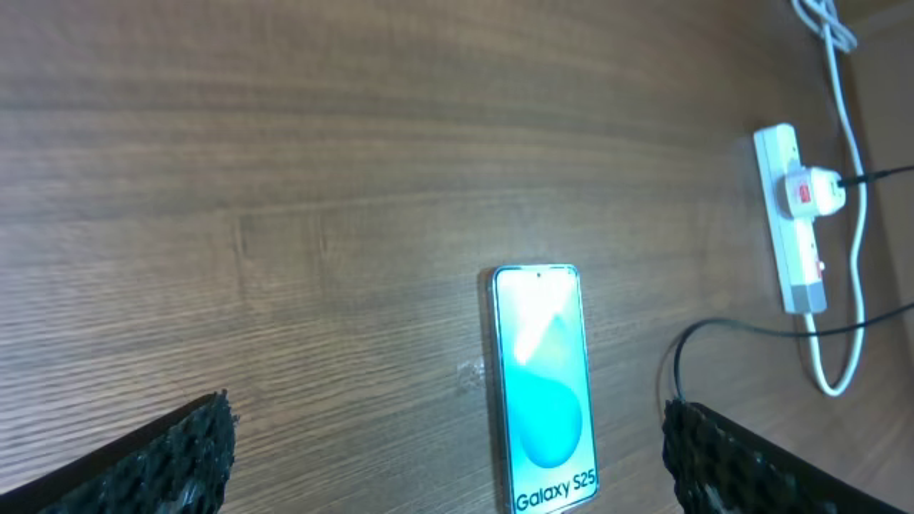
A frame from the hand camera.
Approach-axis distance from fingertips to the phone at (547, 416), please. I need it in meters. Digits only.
0.134
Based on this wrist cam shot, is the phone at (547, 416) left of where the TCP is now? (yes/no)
no
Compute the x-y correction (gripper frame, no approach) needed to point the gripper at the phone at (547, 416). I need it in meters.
right by 0.054 and down by 0.132
